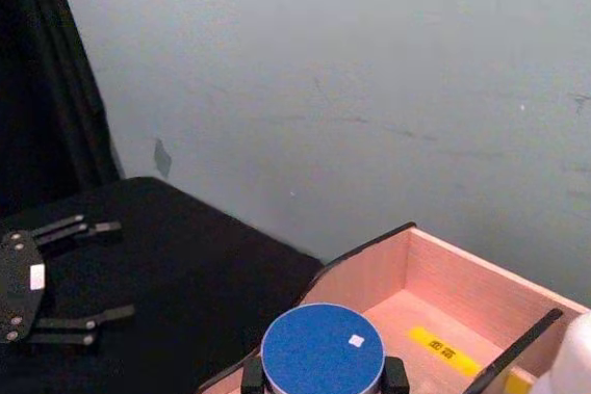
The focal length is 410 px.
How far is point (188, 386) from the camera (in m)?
0.354
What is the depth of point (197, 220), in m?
0.609
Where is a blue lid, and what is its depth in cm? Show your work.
Location: (322, 351)
Edges: (261, 353), (383, 353)
Apparent span = 383 - 261 = 122 px
Actual span ≈ 4.6 cm
Depth = focal length * actual span / apparent span = 410 * 4.6 / 122 = 15.5 cm
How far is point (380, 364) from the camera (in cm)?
15.0
